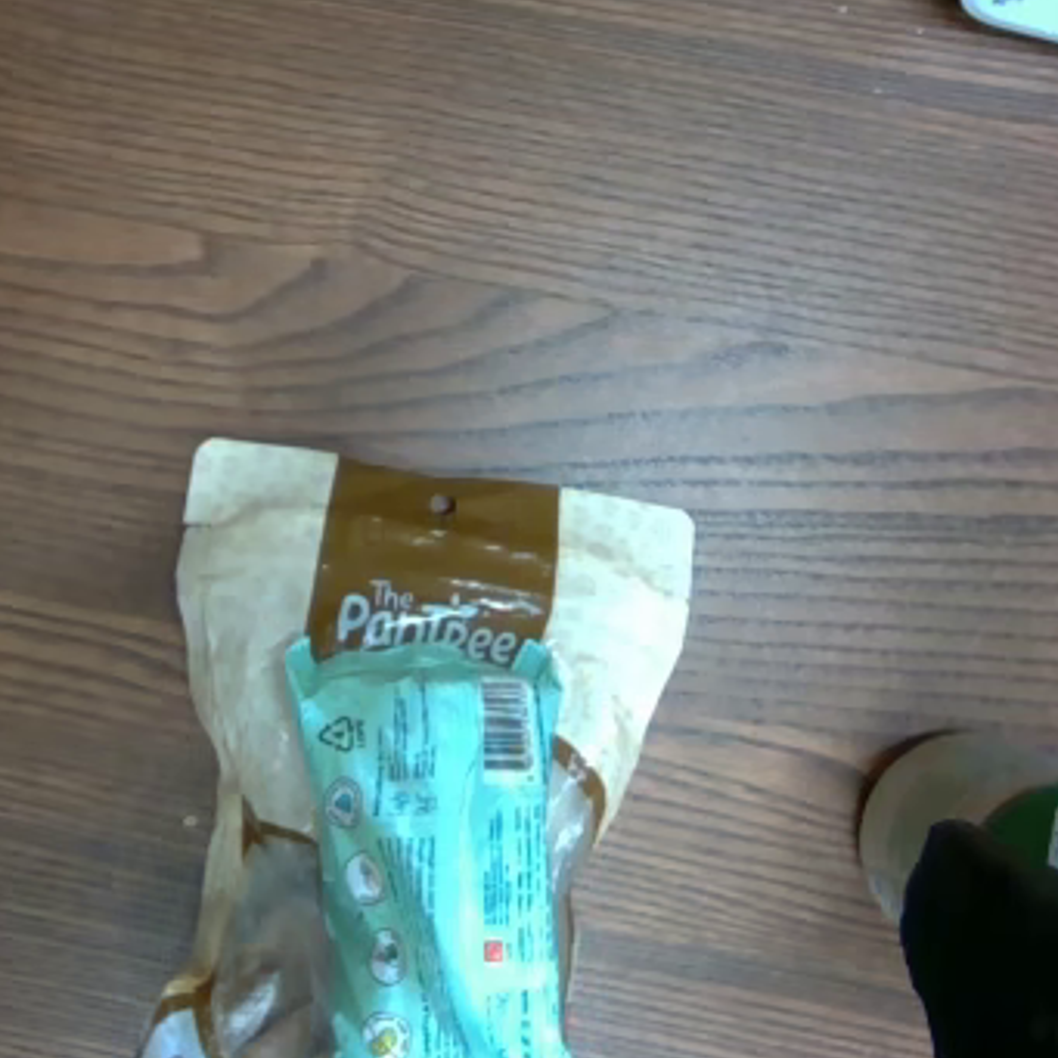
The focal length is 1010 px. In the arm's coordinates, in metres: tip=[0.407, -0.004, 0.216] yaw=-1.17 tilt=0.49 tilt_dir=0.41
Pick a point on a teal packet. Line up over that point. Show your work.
Teal packet: pixel (426, 724)
Where the gripper would land: (412, 659)
Gap right in the picture ≈ 0.003 m
Gap up in the picture ≈ -0.015 m
Picture right, in the arm's axes = (cos(yaw), sin(yaw)) = (cos(-1.17), sin(-1.17)) = (0.390, -0.921)
Picture up, in the arm's axes = (-sin(yaw), cos(yaw)) = (0.921, 0.390)
Move = gap right × picture right + gap up × picture up = 0.003 × (0.390, -0.921) + (-0.015) × (0.921, 0.390) = (-0.013, -0.009) m
Goal = tip + move = (0.407, -0.004) + (-0.013, -0.009) = (0.394, -0.013) m
Distance to move = √((-0.013)² + (-0.009)²) = 0.016 m
Already lined up (within 0.02 m)? 0.016 < 0.02, so yes
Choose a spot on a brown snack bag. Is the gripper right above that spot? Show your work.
Brown snack bag: pixel (352, 553)
Where the gripper would land: (412, 659)
Gap right in the picture ≈ -0.018 m
Gap up in the picture ≈ 0.028 m
Picture right, in the arm's axes = (cos(yaw), sin(yaw)) = (cos(-1.17), sin(-1.17)) = (0.390, -0.921)
Picture up, in the arm's axes = (-sin(yaw), cos(yaw)) = (0.921, 0.390)
Move = gap right × picture right + gap up × picture up = -0.018 × (0.390, -0.921) + 0.028 × (0.921, 0.390) = (0.019, 0.027) m
Goal = tip + move = (0.407, -0.004) + (0.019, 0.027) = (0.426, 0.023) m
Distance to move = √(0.019² + 0.027²) = 0.033 m
Lined up (within 0.02 m)? 0.033 ≥ 0.02, so no
